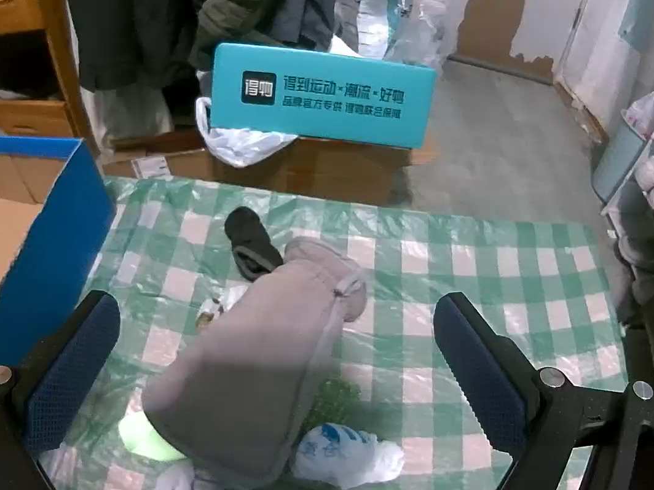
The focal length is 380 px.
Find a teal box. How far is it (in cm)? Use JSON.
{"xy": [324, 100], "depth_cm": 56.4}
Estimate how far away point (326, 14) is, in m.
0.516
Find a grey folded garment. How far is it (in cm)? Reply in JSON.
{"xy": [257, 370], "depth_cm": 25.0}
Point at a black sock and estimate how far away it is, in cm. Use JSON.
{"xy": [251, 244], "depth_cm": 34.4}
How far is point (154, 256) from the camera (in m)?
0.366
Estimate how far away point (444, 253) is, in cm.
38.5
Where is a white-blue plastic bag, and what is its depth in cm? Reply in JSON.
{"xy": [343, 453], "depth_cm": 21.4}
